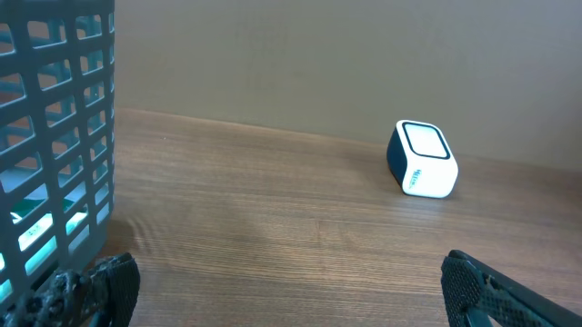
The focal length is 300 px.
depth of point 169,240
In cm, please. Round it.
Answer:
32 cm
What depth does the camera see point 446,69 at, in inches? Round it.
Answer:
23 in
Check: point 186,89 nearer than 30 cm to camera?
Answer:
no
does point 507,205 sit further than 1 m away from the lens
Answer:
no
